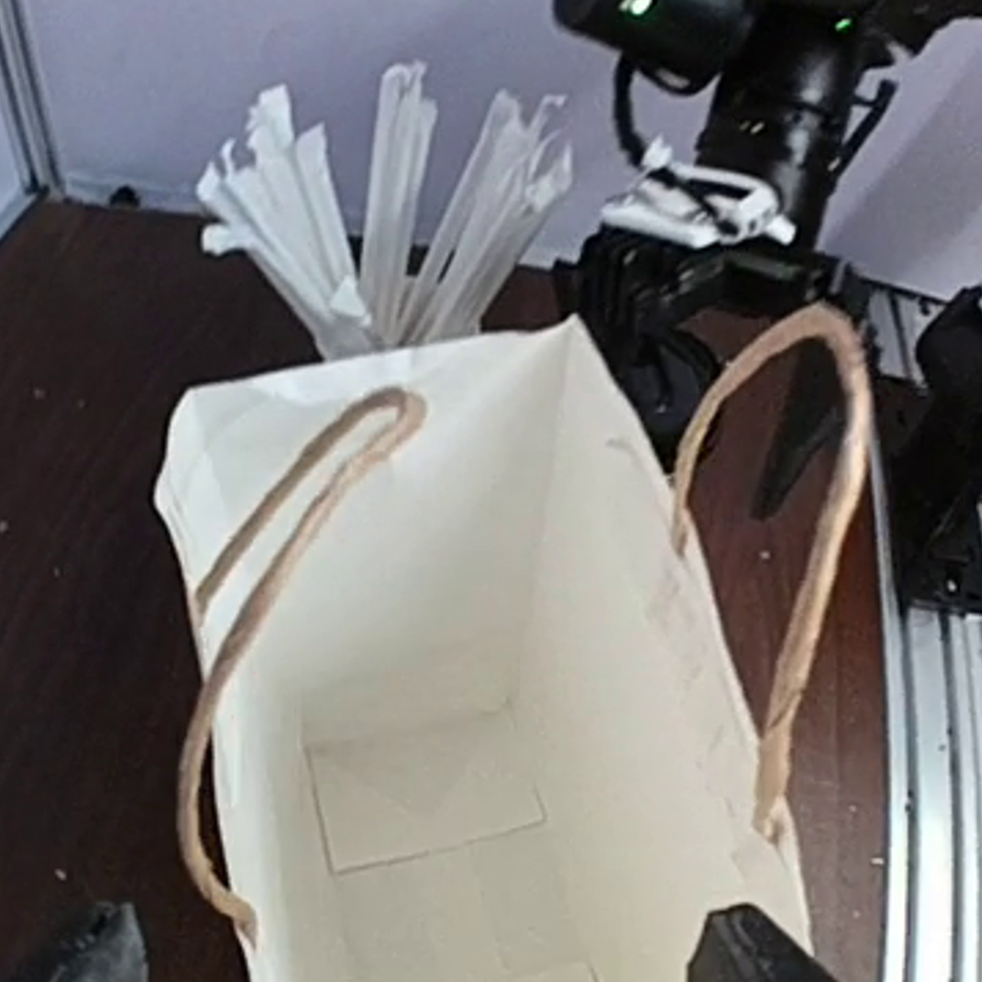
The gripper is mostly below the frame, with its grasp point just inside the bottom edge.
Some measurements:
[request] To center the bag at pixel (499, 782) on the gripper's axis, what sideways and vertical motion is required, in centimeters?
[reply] 4.0 cm right, then 23.2 cm down.
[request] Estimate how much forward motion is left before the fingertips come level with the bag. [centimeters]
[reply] 27.7 cm.
